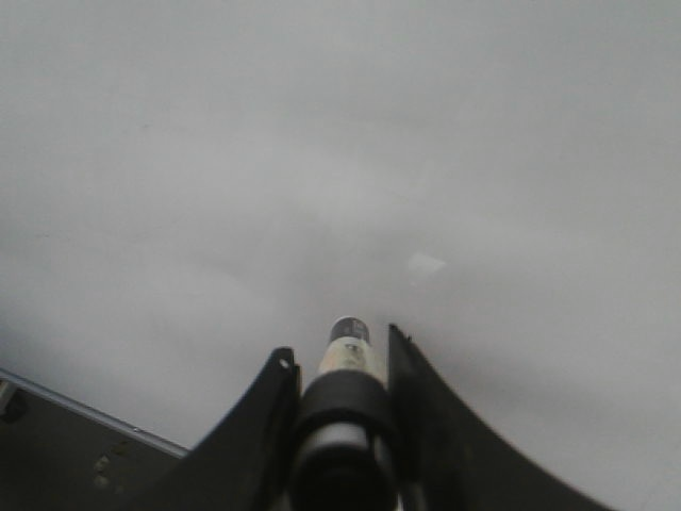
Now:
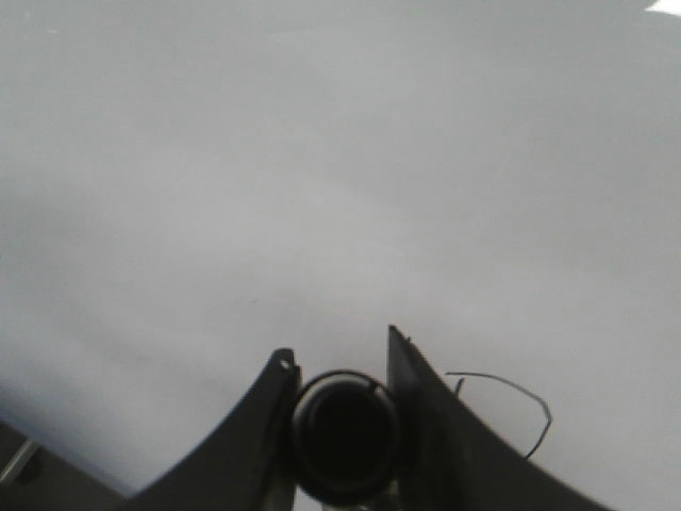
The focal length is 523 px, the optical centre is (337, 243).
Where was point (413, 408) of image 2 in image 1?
on the gripper
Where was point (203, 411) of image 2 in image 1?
[133, 282]
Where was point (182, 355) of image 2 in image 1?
[92, 216]
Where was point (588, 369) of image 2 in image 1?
[572, 122]
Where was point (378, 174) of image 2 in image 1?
out of view
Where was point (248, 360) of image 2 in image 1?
[164, 207]
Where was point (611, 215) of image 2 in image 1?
out of view
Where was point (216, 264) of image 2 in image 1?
[96, 81]
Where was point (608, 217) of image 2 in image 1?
out of view
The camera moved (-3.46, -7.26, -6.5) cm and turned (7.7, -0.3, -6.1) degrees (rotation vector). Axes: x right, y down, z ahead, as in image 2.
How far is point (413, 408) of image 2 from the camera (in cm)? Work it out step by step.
In image 1: it moves with the camera, so can't triangulate
Depth ≈ 8.8 cm
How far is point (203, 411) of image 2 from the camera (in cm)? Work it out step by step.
In image 1: (133, 282)
Lens distortion: small
With the camera's turn undone = (133, 282) rotated by (-7.7, 0.3, 6.1) degrees = (126, 331)
Parallax in y = 331 - 411 = -80 px
Pixels from centre = 331 - 243 = 88 px
Depth = (focal length × move down - pixels from centre × move ahead) / parallax = (523 × (-7.26) - 88 × (-6.5)) / (-80) = (-3796.98 - (-572)) / (-80) = -3224.98 / (-80) = 40.3 cm
